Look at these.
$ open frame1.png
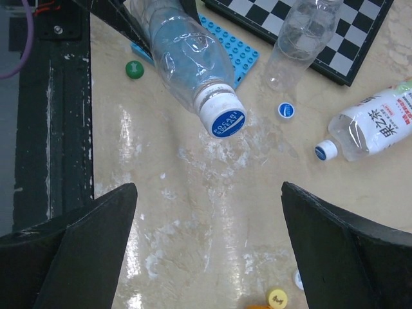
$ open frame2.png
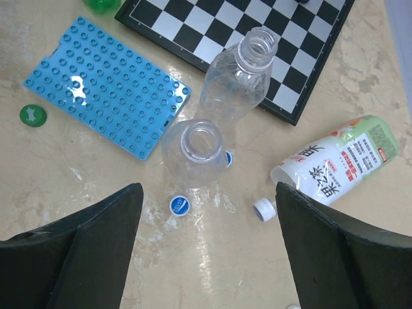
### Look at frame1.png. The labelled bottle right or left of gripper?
right

